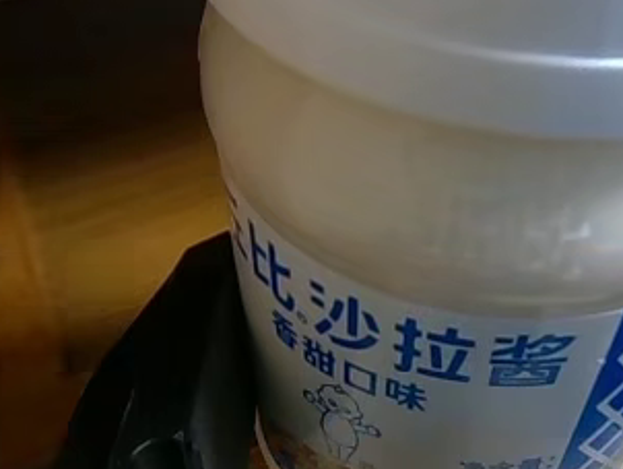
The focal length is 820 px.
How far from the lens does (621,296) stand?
0.061 m

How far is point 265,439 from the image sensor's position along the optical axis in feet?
0.340

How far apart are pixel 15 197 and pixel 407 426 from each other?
4.72 inches

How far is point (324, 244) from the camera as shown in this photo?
6.4 cm

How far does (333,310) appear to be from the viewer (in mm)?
68

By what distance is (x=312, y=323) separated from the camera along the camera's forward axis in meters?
0.071

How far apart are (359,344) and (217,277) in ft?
0.082

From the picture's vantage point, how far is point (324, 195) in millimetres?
61

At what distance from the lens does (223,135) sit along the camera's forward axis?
6.8cm

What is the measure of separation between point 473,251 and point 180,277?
41 mm

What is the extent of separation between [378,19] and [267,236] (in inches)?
0.94

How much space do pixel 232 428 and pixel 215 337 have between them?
0.44 inches

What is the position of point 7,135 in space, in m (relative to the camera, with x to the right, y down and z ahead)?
(-0.067, -0.022, 0.186)

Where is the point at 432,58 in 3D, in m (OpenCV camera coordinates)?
(0.008, -0.011, 0.051)

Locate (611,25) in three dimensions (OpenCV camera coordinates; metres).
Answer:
(0.019, -0.013, 0.048)

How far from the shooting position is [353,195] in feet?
0.195

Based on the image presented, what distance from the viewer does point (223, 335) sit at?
8.5cm
